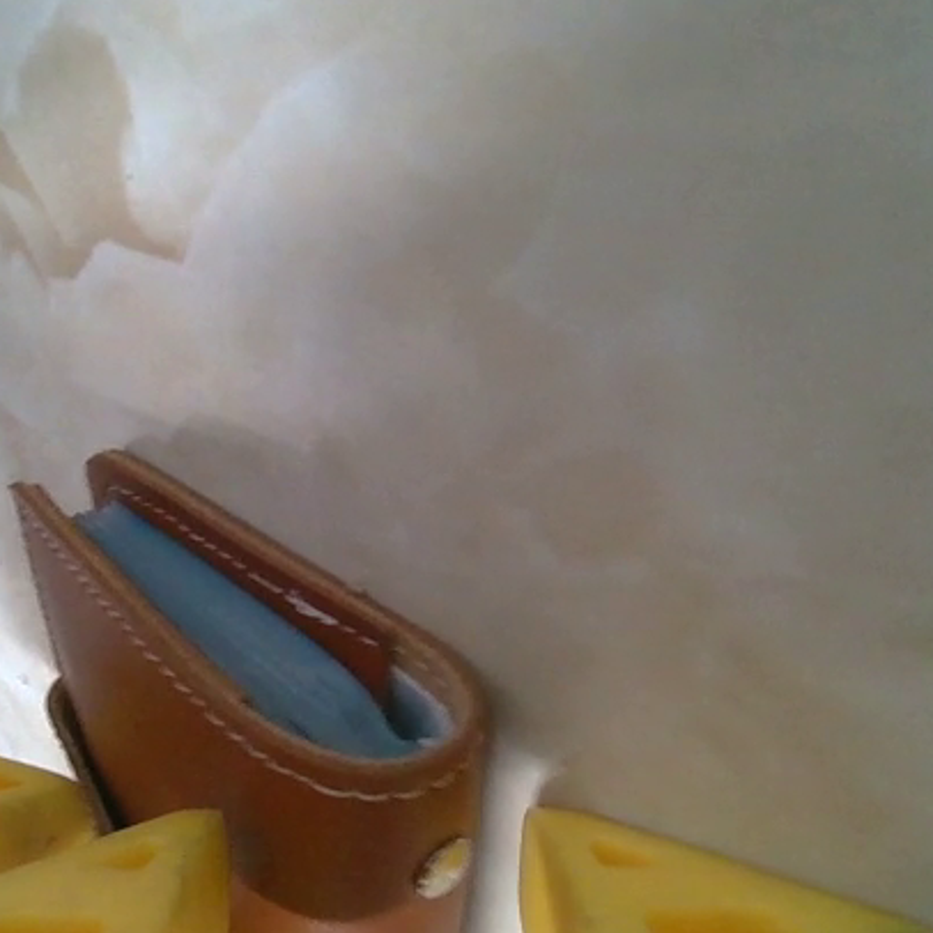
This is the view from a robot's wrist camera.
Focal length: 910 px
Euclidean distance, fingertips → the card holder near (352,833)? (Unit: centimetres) 1.5 centimetres from the fingertips.
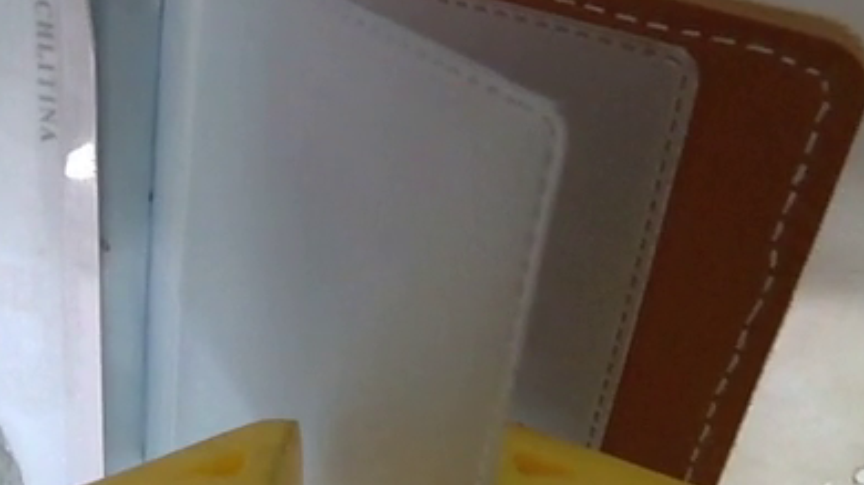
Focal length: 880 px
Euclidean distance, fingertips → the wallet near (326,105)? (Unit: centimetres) 3.9 centimetres from the fingertips.
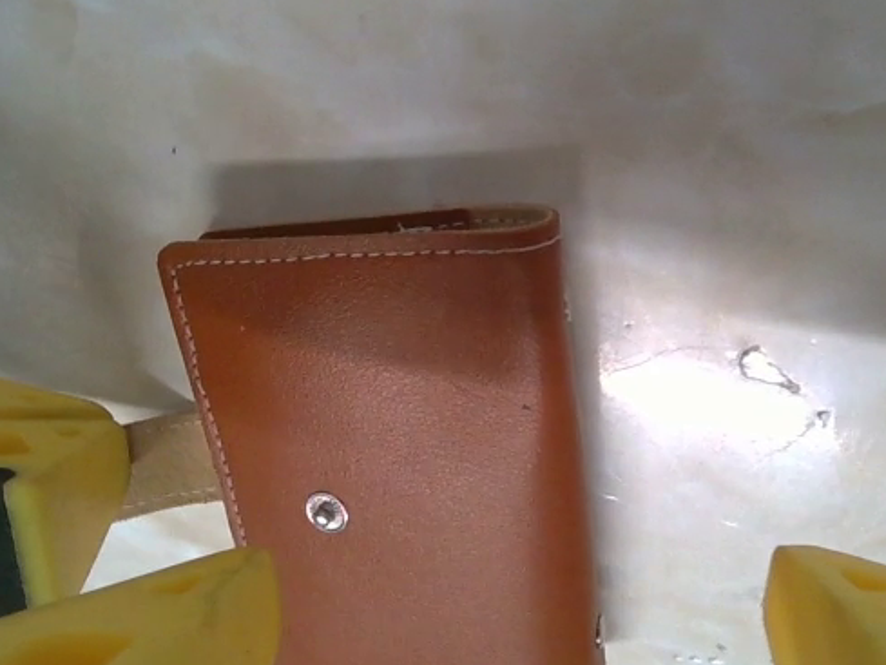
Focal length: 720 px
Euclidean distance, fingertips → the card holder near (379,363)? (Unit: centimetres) 4.6 centimetres from the fingertips.
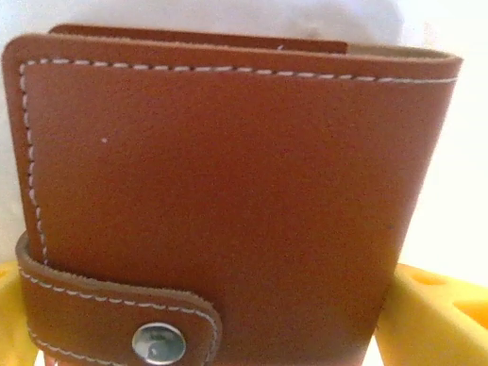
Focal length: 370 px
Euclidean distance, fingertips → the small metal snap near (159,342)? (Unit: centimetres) 2.8 centimetres from the fingertips.
